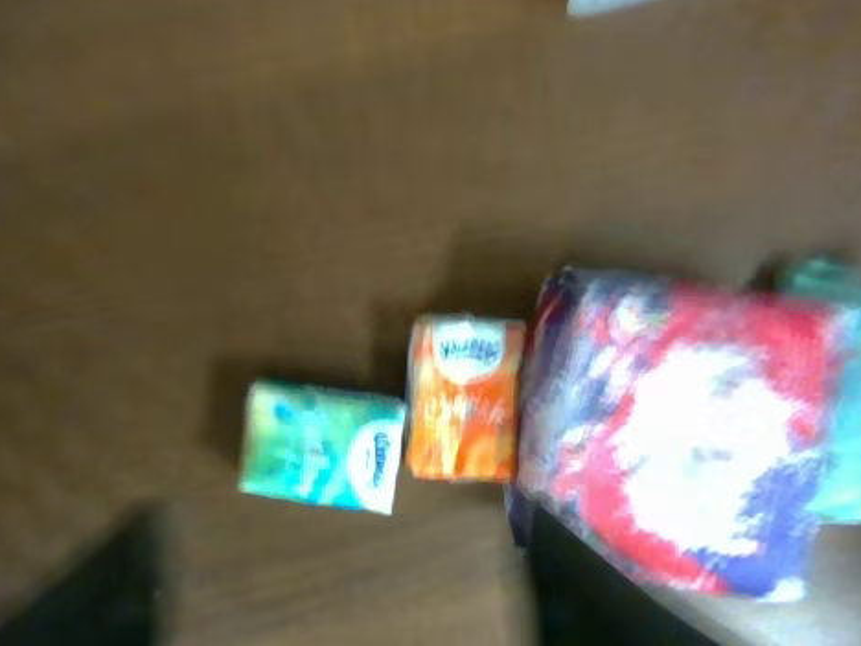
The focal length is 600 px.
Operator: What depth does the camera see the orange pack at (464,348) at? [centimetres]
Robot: 28.2 cm
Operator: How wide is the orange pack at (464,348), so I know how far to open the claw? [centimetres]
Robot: 4.9 cm
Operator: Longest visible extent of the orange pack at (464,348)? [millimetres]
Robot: 78 mm
